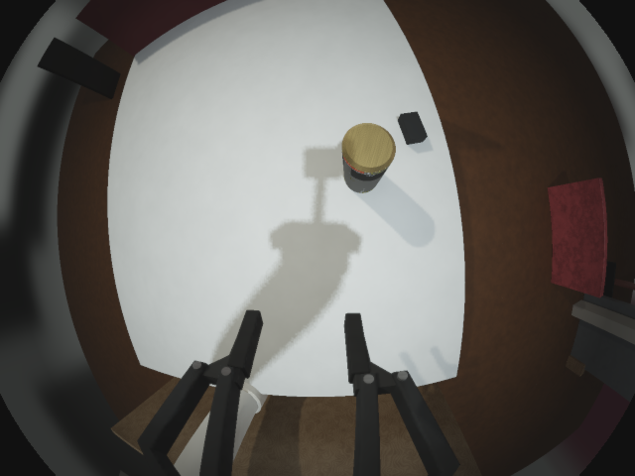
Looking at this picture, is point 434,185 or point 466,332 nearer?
point 434,185

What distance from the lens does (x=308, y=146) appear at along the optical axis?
1.090ft

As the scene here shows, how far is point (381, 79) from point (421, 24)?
1.710m

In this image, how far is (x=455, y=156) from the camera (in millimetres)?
1054

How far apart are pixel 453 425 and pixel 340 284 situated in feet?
1.349

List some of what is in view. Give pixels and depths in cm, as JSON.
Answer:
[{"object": "block", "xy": [412, 128], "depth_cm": 28.4}, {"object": "can", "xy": [366, 156], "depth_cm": 19.2}]

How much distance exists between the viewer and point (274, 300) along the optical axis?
1.154 ft

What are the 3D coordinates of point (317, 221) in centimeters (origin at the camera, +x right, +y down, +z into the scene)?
(0.1, -2.5, 33.6)

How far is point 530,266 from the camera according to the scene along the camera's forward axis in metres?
0.997

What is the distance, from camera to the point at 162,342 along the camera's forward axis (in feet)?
1.313

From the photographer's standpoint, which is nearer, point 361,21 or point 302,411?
point 361,21

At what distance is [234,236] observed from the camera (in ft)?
1.168

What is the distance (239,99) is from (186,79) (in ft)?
0.657

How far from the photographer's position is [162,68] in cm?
37.4

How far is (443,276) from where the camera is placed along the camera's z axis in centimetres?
31.2

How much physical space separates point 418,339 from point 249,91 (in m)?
0.545

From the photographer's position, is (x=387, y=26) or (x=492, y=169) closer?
(x=387, y=26)

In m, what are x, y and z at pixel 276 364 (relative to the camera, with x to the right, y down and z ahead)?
(-0.077, 0.235, 0.358)
